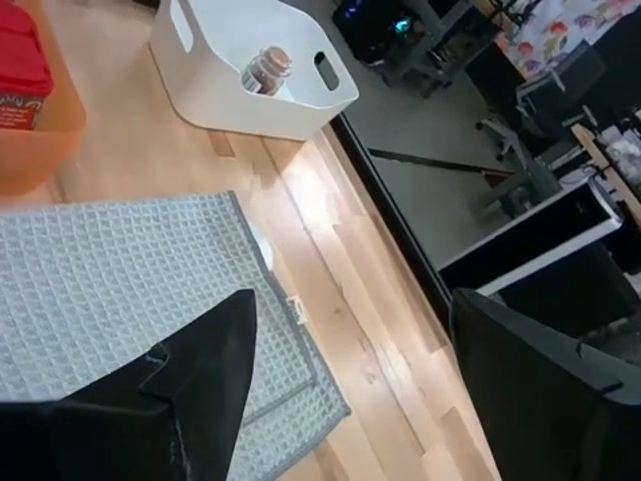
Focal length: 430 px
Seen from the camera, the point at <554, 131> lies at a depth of 364.6cm.
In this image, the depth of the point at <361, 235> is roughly 49.1cm.
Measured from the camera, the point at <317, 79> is 52.4cm away.
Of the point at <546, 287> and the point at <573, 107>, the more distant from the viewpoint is the point at <573, 107>.
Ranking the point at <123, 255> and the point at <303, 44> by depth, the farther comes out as the point at <303, 44>.
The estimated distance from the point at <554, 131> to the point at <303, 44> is 376.4cm.
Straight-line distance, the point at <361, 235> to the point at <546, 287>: 228.8cm.
